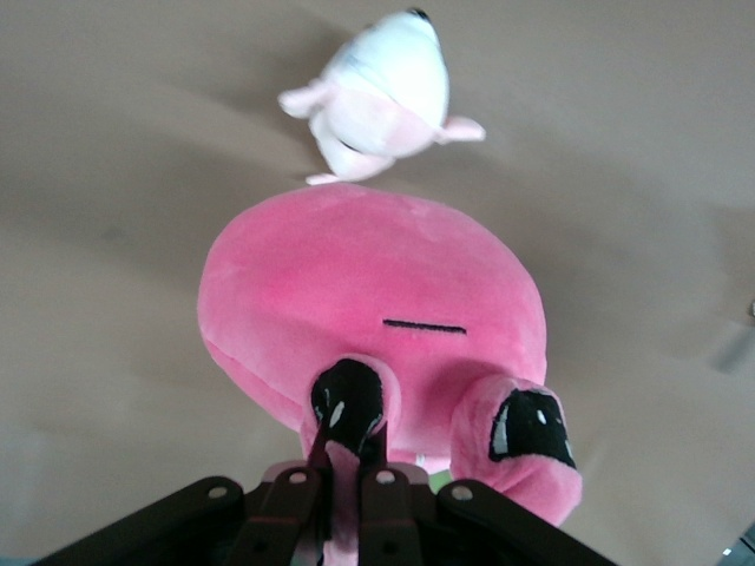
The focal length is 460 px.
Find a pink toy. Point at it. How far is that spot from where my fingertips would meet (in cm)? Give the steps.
Where the fingertips would meet: pixel (352, 460), depth: about 16.4 cm
Pink toy: pixel (339, 283), depth: about 19.1 cm
Forward = object depth - fingertip depth = 19.1 - 16.4 = 2.7 cm
Right of the fingertips: about -0.7 cm
Down from the fingertips: about -6.4 cm
Distance = sqrt(forward^2 + right^2 + down^2) = sqrt(2.7^2 + (-0.7)^2 + (-6.4)^2) = 7.0 cm
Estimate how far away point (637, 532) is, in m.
0.88
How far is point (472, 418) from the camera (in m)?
0.17
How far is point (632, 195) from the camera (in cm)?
59.7
